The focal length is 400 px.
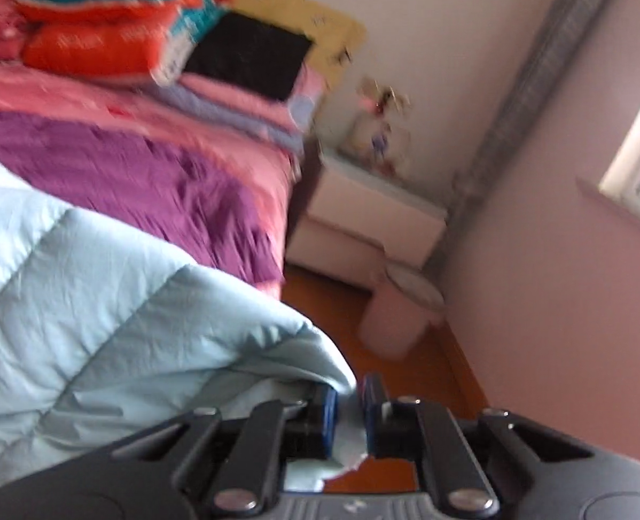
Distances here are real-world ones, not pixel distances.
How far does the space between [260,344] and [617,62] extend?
1.544 metres

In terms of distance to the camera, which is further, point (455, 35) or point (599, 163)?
point (455, 35)

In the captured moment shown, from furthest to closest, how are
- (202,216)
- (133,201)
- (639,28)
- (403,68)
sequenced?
(403,68), (639,28), (202,216), (133,201)

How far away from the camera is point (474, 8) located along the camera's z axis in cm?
141.5

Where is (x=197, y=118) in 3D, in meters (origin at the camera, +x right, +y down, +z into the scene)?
(-0.383, -0.439, 1.142)

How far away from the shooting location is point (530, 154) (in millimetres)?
1357

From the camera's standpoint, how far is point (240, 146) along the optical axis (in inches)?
41.96

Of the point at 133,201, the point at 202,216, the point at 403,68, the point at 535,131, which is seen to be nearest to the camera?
the point at 133,201

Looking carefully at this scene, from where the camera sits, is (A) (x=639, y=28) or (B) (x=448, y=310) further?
(B) (x=448, y=310)

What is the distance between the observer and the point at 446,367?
1.388 metres

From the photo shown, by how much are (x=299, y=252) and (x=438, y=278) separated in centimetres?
67.7

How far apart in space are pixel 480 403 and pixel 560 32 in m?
1.459

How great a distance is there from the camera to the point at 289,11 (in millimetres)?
1357

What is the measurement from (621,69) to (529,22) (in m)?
0.654

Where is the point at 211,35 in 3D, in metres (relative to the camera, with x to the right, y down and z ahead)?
(-0.366, -0.736, 1.121)

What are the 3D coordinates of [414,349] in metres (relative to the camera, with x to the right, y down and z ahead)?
(0.346, 0.330, 1.411)

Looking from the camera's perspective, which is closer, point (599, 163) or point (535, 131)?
point (599, 163)

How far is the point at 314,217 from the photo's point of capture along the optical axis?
1.366 metres

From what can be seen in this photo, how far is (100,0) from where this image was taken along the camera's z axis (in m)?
0.818

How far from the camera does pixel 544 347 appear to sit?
1.053m

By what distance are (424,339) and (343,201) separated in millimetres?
629

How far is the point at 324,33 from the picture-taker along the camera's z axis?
4.576ft

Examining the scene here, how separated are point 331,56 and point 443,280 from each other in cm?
105.7
